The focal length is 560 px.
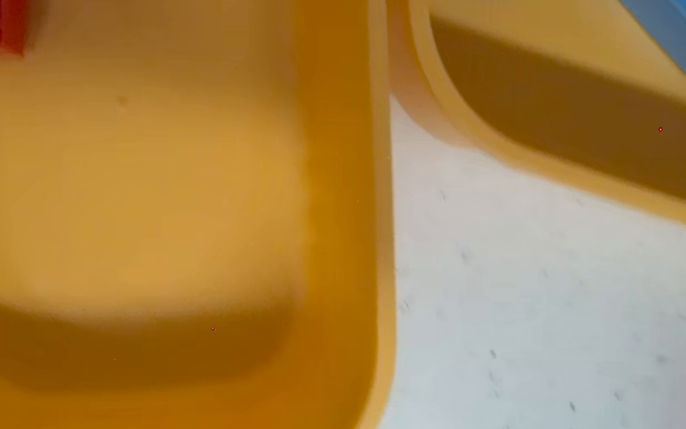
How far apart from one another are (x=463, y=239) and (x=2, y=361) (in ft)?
0.617

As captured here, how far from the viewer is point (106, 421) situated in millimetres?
197

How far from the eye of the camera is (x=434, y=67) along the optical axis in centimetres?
16.6

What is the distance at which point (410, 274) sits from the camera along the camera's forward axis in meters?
0.239

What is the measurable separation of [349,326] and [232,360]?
0.195 ft

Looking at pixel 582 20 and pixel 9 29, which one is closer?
pixel 9 29

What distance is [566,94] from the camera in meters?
0.248

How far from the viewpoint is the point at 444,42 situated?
0.765 ft

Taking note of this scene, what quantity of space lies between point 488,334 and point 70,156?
0.180 metres

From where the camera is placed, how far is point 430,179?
23.9 cm

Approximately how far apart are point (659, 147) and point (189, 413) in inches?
8.30

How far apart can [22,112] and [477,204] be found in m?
0.183

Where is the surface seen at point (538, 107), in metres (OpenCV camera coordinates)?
(0.073, -0.040, 0.245)

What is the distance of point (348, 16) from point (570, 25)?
0.114m

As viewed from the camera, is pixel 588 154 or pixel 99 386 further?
pixel 588 154

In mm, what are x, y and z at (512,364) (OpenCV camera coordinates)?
(65, 57, 253)

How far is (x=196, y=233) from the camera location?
21.3 centimetres

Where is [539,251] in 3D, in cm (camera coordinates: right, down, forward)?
(7.6, 1.4, 25.2)

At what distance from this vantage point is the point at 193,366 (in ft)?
0.706

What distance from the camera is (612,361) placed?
0.864 ft

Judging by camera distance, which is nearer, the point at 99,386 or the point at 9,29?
the point at 9,29

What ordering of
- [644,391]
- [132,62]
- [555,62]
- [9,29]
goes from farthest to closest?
[644,391] > [555,62] > [132,62] > [9,29]

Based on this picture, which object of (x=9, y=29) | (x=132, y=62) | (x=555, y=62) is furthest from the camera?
(x=555, y=62)
